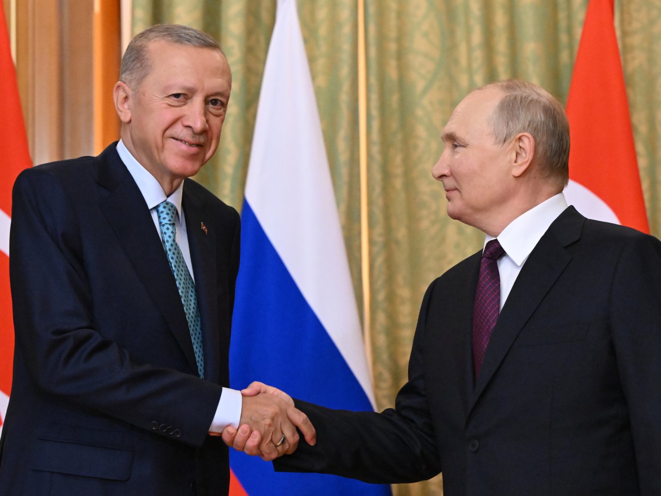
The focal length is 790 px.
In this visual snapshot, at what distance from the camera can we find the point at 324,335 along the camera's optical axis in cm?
314

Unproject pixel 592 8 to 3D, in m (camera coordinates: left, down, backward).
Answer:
(-1.13, -1.03, -3.37)

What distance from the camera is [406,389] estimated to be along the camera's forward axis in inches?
99.8

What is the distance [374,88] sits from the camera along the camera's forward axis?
376cm

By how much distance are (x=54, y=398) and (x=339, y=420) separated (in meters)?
0.88

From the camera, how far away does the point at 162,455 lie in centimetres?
195

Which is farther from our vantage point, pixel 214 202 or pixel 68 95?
pixel 68 95

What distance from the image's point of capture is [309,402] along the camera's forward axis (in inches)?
121

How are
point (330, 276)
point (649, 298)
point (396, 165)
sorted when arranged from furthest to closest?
point (396, 165) > point (330, 276) > point (649, 298)

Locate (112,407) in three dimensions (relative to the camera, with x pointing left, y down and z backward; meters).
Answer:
(0.52, 0.38, -1.89)

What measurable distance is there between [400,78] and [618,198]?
1214mm

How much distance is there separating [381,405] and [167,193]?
1.83m

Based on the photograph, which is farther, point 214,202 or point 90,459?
point 214,202

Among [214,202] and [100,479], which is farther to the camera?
[214,202]

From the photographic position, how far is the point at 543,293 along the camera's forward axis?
1978 millimetres

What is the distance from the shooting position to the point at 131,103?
220 cm

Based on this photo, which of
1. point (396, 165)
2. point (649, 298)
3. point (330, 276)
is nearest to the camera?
point (649, 298)

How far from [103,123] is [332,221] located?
1.25 m

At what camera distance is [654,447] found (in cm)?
176

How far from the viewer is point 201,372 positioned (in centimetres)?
211

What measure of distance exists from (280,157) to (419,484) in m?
1.64

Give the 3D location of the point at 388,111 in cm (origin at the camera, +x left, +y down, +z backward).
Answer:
(-28, -66, -383)

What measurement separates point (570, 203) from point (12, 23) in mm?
2673
